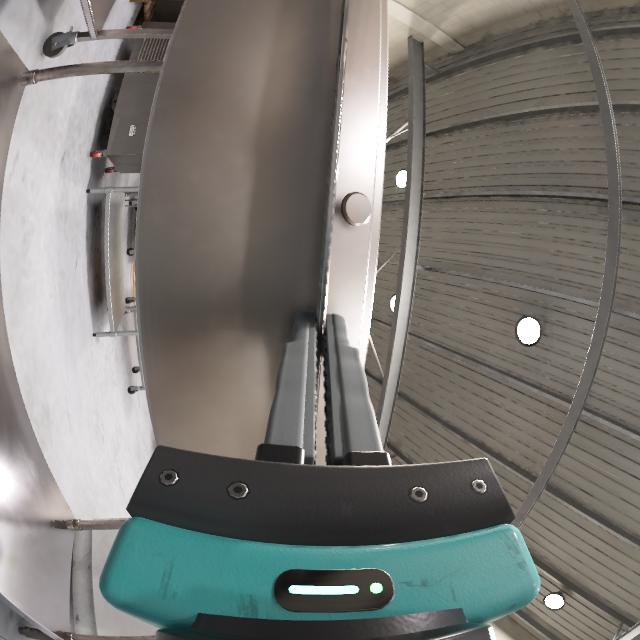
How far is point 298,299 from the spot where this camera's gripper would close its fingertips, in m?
0.022

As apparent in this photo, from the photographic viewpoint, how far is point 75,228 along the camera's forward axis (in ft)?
4.414

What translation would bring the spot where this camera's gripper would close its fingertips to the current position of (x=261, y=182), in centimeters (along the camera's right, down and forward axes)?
(-3.2, -7.9, -2.0)

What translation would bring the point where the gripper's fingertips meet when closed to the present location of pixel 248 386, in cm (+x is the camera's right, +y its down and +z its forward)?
(-4.4, 3.7, 0.7)

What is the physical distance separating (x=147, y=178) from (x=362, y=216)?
127mm

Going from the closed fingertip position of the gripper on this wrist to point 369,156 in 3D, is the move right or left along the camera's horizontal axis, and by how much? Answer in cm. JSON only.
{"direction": "right", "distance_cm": 3.3}

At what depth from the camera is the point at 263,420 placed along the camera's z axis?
0.187 metres

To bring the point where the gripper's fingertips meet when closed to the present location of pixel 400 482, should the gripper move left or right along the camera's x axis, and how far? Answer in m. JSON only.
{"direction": "right", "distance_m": 0.017}

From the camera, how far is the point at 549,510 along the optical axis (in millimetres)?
3083

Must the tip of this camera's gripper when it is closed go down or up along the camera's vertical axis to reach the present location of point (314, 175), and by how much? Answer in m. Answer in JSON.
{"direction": "up", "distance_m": 0.089}

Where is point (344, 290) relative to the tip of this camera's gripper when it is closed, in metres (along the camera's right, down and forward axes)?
(0.016, -0.023, 0.022)

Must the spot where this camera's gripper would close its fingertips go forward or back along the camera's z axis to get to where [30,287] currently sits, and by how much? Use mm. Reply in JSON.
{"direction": "forward", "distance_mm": 659}

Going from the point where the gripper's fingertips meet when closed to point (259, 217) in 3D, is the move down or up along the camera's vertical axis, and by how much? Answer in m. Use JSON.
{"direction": "up", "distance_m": 0.060}

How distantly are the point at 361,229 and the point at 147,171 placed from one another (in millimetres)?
133

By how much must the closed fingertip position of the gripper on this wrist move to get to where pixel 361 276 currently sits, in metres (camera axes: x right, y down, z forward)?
(0.028, -0.032, 0.026)

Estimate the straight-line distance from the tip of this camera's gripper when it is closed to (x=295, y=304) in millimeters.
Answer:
21

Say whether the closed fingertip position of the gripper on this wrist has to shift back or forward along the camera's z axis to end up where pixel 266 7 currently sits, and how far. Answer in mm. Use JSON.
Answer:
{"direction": "back", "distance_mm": 57}

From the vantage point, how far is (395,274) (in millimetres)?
6543

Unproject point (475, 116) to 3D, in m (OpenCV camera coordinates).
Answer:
(2.884, -3.774, 4.064)

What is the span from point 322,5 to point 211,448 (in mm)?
319
